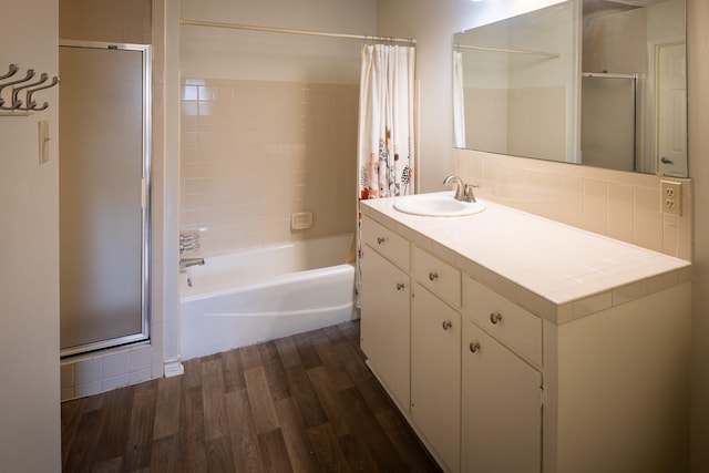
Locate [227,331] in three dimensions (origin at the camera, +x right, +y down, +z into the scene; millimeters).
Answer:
(-756, 567, 2508)

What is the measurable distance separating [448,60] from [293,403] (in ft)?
6.72

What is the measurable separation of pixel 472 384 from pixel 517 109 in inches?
52.1

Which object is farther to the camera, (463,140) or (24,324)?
(463,140)

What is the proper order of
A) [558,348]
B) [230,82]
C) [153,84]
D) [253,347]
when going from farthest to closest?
[230,82]
[253,347]
[153,84]
[558,348]

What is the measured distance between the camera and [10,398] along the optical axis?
97 centimetres

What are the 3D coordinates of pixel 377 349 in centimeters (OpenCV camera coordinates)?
(11, 56, 210)

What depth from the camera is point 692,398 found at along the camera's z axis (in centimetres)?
132

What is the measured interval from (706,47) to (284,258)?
2751 millimetres

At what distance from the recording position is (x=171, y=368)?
2.28m

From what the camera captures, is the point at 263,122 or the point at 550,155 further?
the point at 263,122

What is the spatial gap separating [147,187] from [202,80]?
1.16 meters

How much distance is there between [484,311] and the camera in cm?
129

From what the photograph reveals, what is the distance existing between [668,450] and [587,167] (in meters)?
0.98

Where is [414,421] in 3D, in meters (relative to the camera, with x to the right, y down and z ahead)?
(0.25, 0.78, 1.77)

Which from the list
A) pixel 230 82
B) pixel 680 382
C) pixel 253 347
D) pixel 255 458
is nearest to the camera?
pixel 680 382

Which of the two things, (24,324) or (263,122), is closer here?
(24,324)

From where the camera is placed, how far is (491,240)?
4.98 ft

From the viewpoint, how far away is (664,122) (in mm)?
1359

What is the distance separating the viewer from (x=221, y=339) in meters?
2.49

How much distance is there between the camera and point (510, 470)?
1.22 meters

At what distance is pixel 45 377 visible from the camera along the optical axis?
1204 millimetres

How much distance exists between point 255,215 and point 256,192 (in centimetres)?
18
